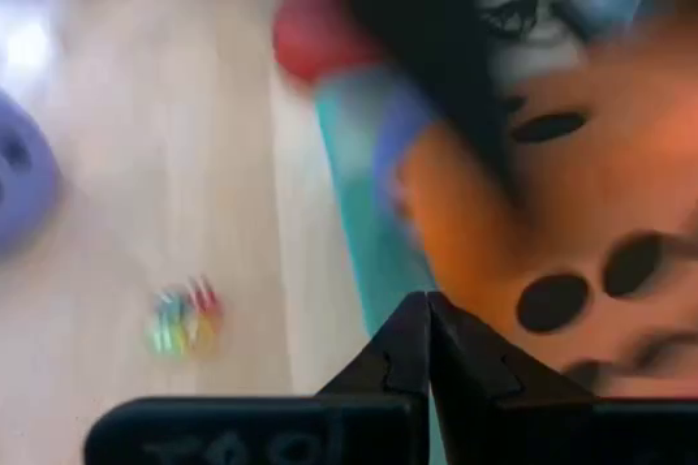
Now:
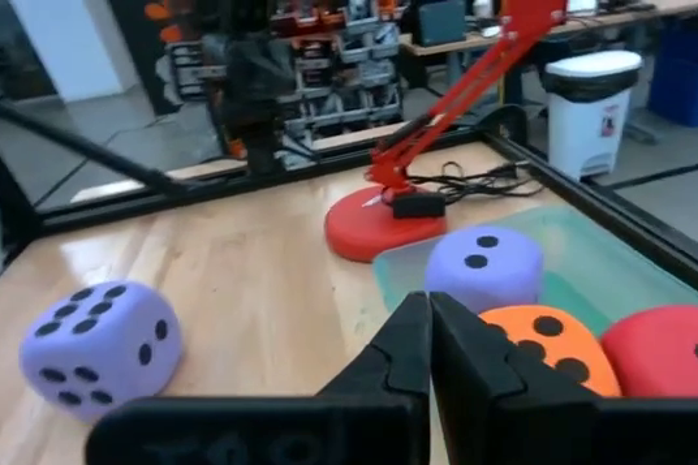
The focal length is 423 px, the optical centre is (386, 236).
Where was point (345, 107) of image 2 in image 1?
out of view
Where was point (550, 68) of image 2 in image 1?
out of view
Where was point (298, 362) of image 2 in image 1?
[178, 214]
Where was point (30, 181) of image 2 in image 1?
out of view
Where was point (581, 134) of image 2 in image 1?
out of view
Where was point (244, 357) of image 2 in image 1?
[104, 198]
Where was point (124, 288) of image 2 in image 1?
out of view
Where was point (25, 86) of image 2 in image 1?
out of view
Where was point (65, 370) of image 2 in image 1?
out of view
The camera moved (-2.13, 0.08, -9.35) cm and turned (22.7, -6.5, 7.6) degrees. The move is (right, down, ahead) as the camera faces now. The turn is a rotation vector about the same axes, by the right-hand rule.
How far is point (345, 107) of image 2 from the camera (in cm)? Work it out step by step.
In image 1: out of view, so can't triangulate
Estimated depth ≈ 218.1 cm
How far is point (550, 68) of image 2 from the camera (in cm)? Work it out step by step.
In image 1: out of view, so can't triangulate
Estimated depth ≈ 207.0 cm
